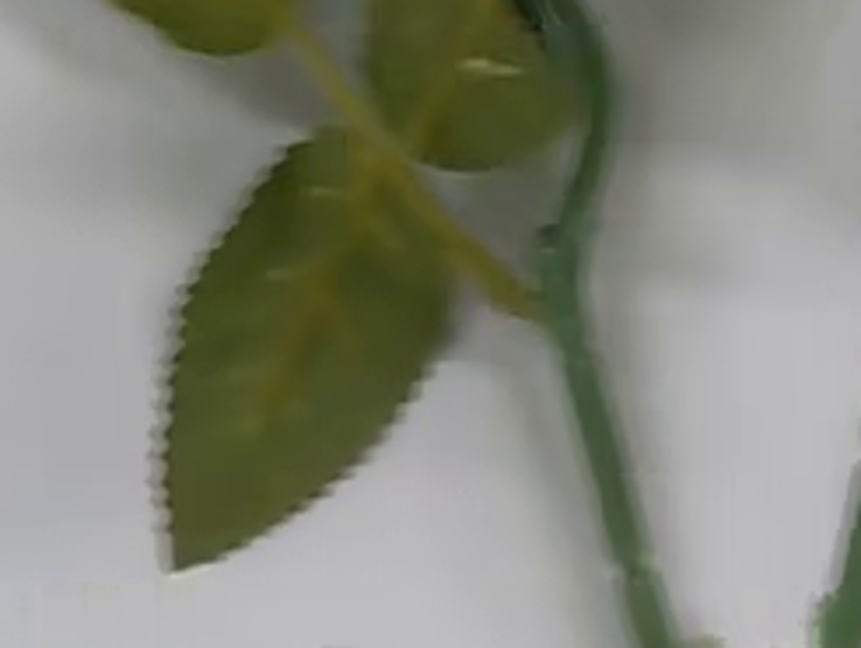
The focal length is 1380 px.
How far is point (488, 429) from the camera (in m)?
0.181
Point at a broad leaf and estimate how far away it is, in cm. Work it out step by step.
Pixel: (323, 313)
Opposite edges: (172, 528), (394, 205)
Size in the image = √((394 - 172)² + (528 - 205)²) = 392 px
Actual size ≈ 5.0 cm
Depth = focal length × actual size / size in the image = 1380 × 5.0 / 392 = 17.6 cm
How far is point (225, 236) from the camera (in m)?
0.174
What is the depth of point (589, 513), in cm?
18.4
